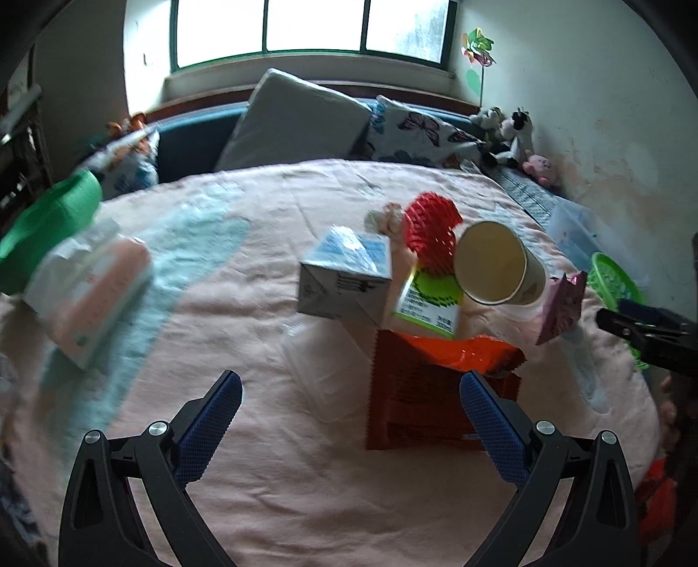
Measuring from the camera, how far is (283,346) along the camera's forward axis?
8.52 inches

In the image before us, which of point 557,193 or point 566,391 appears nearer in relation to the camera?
point 566,391

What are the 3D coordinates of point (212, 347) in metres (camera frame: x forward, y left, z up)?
(0.212, 0.119, -0.045)

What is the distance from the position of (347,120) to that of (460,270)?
101.2 centimetres

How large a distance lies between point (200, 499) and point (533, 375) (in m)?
0.300

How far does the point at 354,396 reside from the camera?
0.190 meters

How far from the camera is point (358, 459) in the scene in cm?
15.9

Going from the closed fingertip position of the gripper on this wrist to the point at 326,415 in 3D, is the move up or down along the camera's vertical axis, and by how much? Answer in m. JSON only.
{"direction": "down", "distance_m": 0.050}

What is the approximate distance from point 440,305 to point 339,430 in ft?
0.390

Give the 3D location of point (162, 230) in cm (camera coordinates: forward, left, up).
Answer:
(31.9, 27.4, 9.8)

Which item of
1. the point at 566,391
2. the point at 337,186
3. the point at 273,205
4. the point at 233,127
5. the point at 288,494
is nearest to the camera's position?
the point at 288,494

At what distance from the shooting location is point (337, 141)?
0.970m

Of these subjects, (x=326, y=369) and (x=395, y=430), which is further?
(x=326, y=369)

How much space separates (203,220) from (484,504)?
17.80 inches

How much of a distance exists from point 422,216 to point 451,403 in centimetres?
16.3

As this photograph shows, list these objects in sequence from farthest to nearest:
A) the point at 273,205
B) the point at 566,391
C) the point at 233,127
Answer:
the point at 233,127, the point at 273,205, the point at 566,391

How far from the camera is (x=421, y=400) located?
0.513ft

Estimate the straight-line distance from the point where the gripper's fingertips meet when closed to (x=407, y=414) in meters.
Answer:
0.061

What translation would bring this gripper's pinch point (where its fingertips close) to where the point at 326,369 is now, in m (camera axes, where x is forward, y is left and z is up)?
(0.073, 0.016, -0.022)

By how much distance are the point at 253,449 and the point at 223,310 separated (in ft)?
0.445

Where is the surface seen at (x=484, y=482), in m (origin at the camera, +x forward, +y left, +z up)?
(0.144, -0.100, -0.137)

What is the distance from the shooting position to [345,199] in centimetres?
38.3

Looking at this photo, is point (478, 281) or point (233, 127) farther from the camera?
point (233, 127)

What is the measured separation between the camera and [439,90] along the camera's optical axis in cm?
146.2

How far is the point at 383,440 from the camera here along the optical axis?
0.162m

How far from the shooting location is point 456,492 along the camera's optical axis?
0.463 ft

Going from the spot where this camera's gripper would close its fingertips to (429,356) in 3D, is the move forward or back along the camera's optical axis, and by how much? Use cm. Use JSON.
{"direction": "forward", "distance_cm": 2.8}
